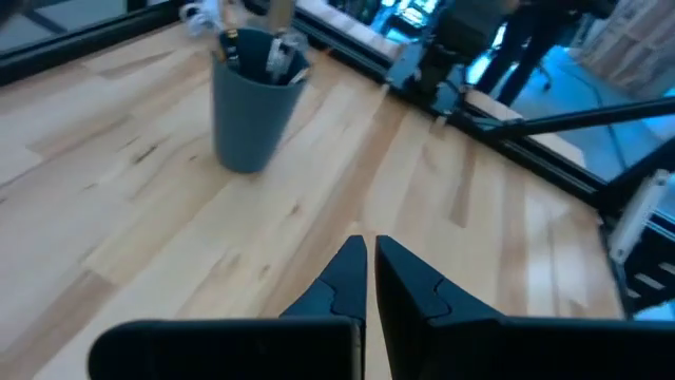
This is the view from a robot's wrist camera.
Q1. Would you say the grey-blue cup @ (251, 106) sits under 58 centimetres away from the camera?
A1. yes

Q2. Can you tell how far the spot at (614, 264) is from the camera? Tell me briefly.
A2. The estimated depth of the spot at (614, 264) from the camera is 49.2 centimetres.

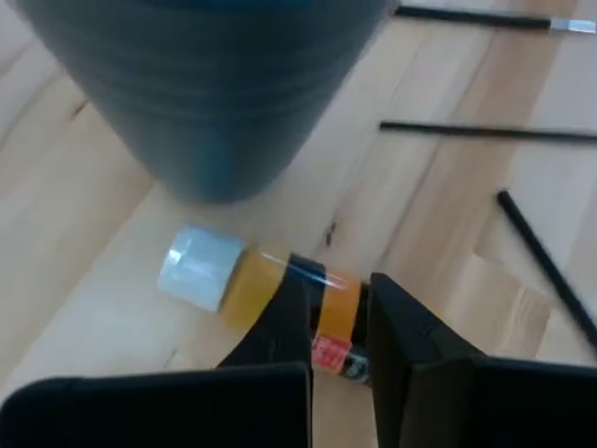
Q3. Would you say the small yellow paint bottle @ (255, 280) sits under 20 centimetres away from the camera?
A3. yes

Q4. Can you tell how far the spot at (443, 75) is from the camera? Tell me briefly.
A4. The estimated depth of the spot at (443, 75) from the camera is 20.3 centimetres.

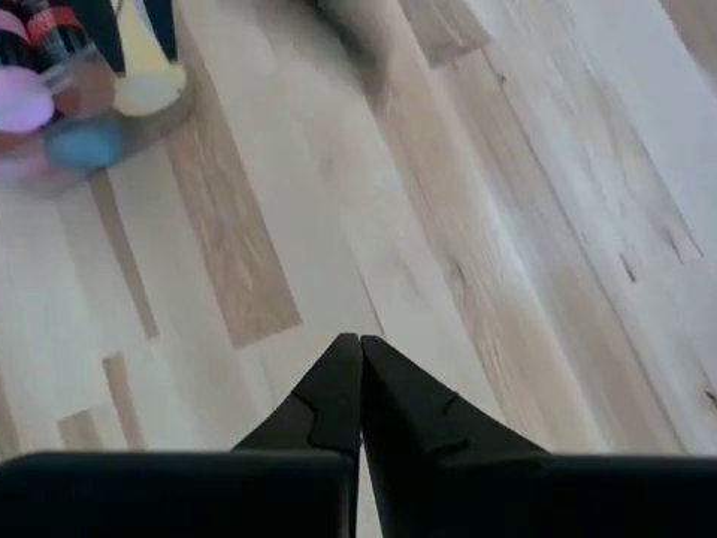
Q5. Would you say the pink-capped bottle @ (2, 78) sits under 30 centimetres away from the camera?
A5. yes

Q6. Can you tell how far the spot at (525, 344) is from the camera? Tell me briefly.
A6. The estimated depth of the spot at (525, 344) from the camera is 28.2 centimetres.

